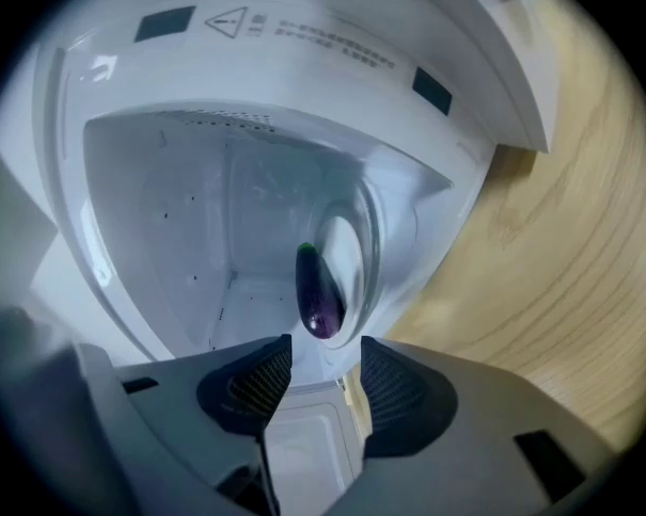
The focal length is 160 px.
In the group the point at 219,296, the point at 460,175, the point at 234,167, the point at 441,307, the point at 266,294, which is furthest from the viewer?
the point at 266,294

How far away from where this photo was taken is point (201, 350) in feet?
0.545

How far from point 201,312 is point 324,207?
260mm

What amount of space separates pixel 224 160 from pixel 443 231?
11.49 inches

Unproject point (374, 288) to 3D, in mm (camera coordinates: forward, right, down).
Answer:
(143, 47, 28)

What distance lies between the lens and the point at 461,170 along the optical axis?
0.216 ft

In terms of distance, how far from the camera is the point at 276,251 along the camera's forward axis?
0.345 m

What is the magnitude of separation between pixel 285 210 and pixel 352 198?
0.538ft

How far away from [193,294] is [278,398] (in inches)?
7.66

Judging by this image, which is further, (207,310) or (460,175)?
(207,310)

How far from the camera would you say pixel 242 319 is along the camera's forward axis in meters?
0.265

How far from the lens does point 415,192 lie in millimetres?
99

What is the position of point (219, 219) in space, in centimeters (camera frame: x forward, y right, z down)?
(24.9, -18.1, -6.8)

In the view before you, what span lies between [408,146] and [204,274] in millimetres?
294

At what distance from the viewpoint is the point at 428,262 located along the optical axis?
0.106m

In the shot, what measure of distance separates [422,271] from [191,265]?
10.56 inches

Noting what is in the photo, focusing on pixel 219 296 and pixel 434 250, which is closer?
pixel 434 250

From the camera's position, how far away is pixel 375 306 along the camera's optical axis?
0.467ft

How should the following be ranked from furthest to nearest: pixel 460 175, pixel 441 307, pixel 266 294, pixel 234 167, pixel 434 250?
1. pixel 266 294
2. pixel 234 167
3. pixel 441 307
4. pixel 434 250
5. pixel 460 175

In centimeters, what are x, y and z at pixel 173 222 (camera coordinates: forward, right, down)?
(14.0, -16.7, -4.0)

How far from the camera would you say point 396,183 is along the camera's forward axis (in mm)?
118

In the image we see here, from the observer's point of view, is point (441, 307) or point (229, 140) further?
point (229, 140)

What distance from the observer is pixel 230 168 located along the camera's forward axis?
0.723 feet
